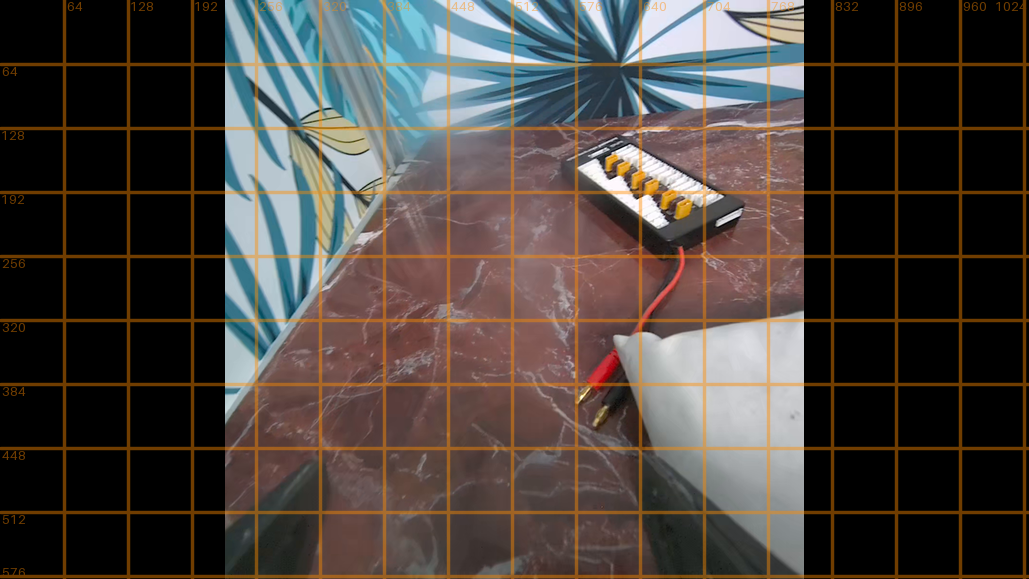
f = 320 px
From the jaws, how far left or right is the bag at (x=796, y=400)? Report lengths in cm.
right by 12.0

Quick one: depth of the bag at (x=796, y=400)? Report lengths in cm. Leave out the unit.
12.3

